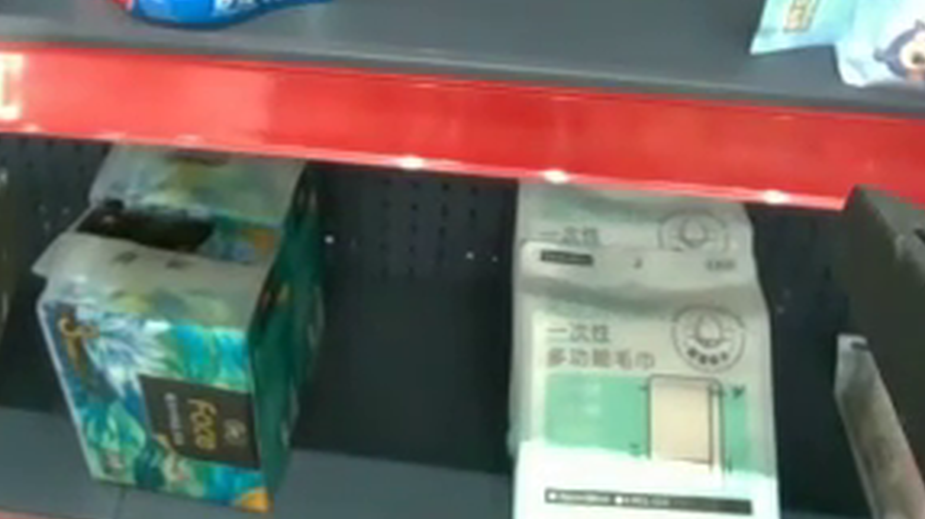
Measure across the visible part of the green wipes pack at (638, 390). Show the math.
True span ≈ 16.6 cm
Edge pixels: (512, 386), (767, 395)
Span in the image = √((767 − 512)² + (395 − 386)²) = 255 px
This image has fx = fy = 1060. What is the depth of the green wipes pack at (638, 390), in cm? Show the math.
Depth = focal length × true span ÷ span in the image = 1060 × 16.6 ÷ 255 = 69.0 cm
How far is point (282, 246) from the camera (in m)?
0.657
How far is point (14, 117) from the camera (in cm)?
45.5
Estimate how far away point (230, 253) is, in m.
0.634
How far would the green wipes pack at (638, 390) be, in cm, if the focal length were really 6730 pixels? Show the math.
Depth = focal length × true span ÷ span in the image = 6730 × 16.6 ÷ 255 = 438.1 cm
